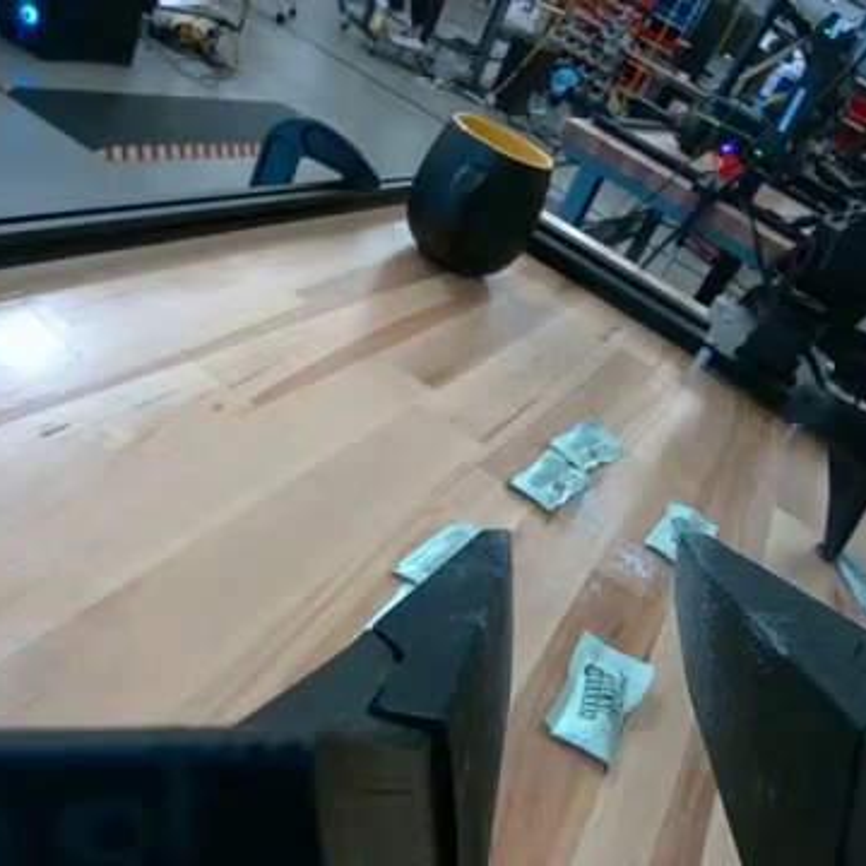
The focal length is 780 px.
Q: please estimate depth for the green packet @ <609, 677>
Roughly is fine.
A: 0.33 meters
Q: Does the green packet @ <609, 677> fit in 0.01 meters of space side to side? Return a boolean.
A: false
